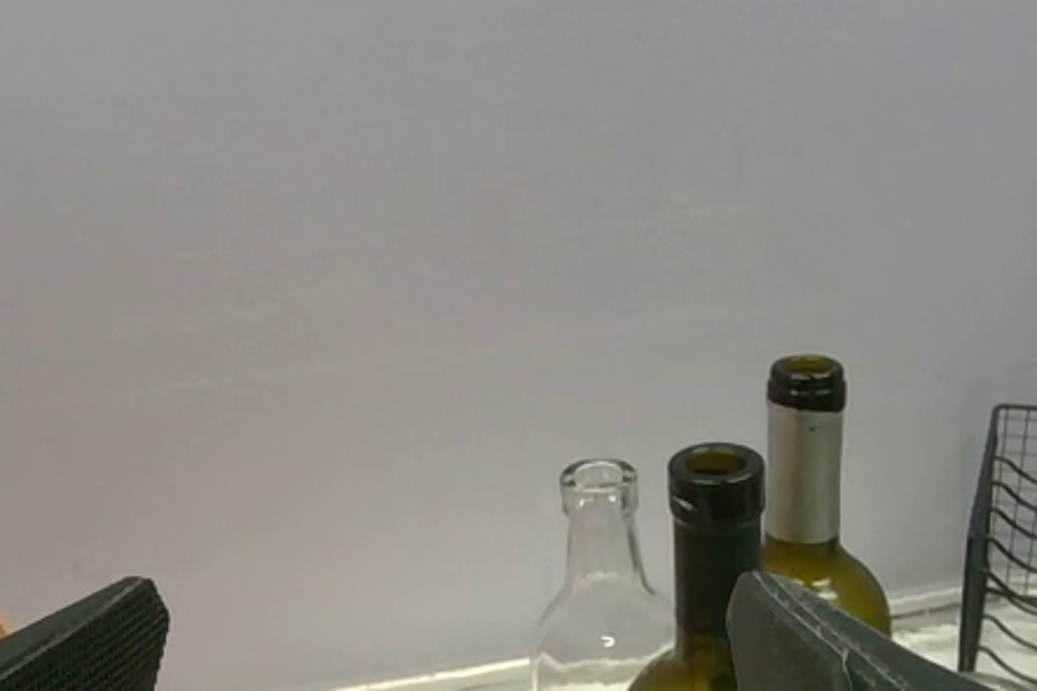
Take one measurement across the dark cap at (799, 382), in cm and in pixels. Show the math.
Physical size ~ 2.7 cm
Edge pixels: (768, 382), (843, 382)
Size in pixels = 843 - 768 = 75 px
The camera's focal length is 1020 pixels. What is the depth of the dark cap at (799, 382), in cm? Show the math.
Distance = focal length * physical size / size in pixels = 1020 * 2.7 / 75 = 36.7 cm
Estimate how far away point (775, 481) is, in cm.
39.3
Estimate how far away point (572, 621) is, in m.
0.403
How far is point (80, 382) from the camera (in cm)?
59.8
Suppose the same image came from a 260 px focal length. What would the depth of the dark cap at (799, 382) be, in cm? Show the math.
Distance = focal length * physical size / size in pixels = 260 * 2.7 / 75 = 9.4 cm
